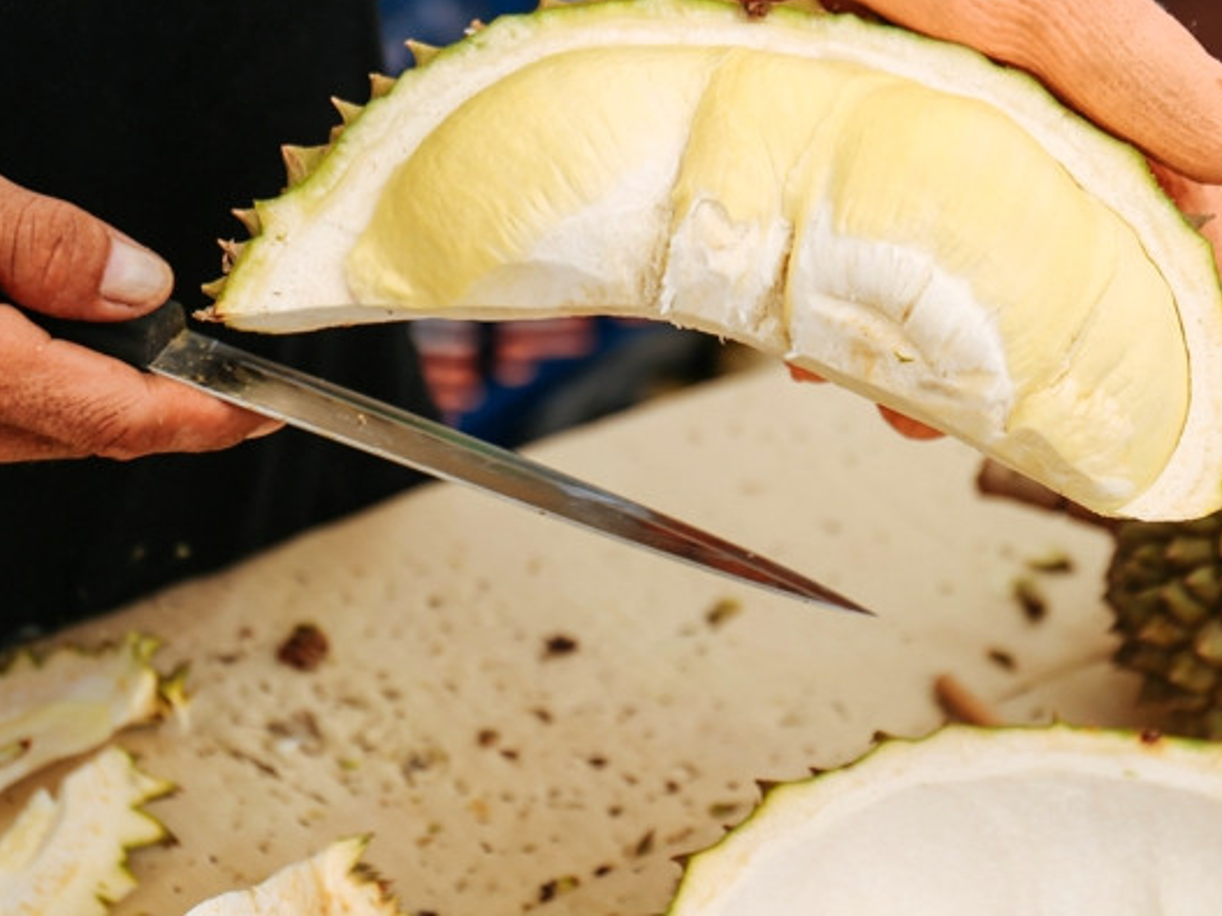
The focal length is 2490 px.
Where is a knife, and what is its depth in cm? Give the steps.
Location: (416, 441)
Endpoints: (33, 316), (861, 608)
Size in the image = sqrt((861 - 33)**2 + (608 - 316)**2) = 878 px
True size ~ 25.2 cm
Distance = focal length * true size / size in the image = 2490 * 25.2 / 878 = 71.5 cm
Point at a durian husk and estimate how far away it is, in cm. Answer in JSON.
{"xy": [787, 235], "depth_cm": 69.0}
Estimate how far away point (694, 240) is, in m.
0.683
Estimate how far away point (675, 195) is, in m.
0.687
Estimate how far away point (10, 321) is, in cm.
67.5
